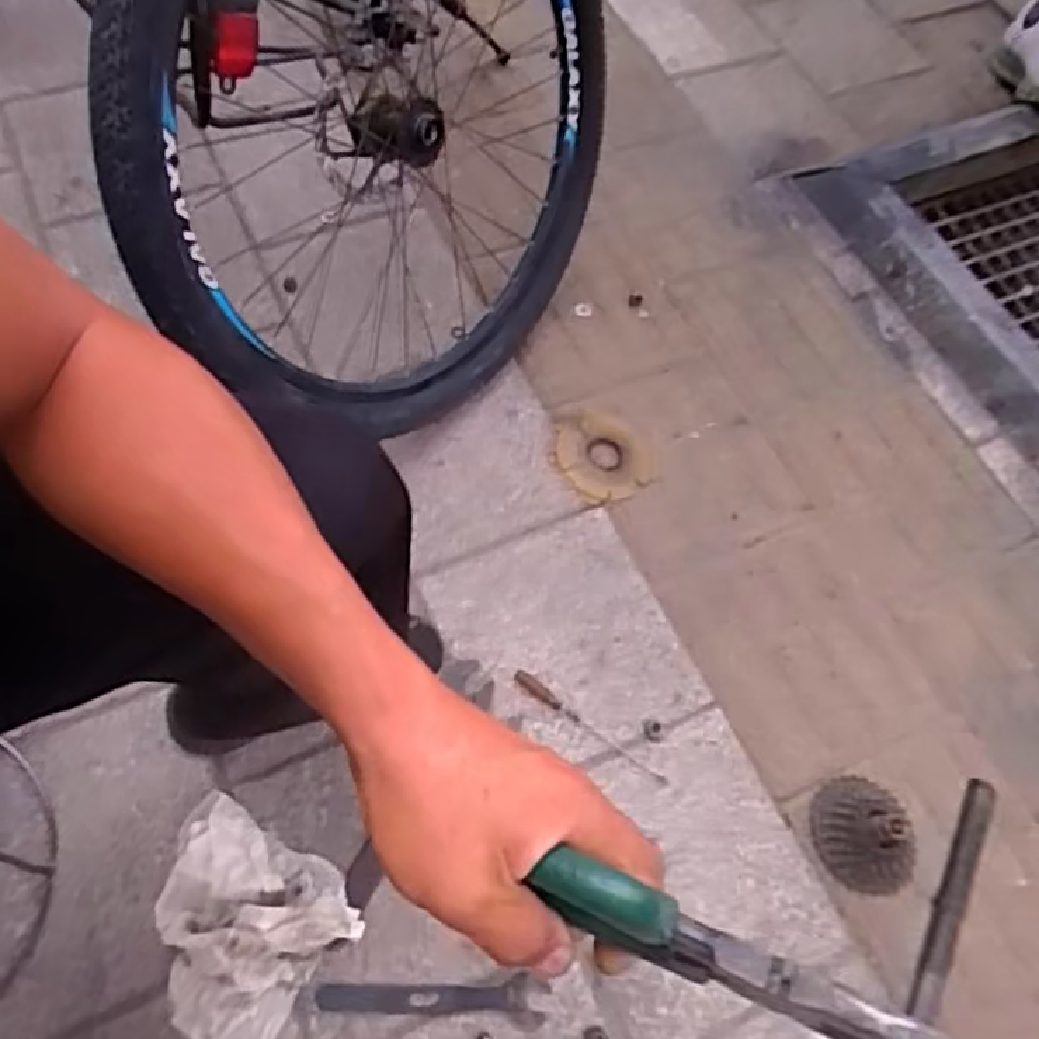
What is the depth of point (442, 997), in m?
0.788
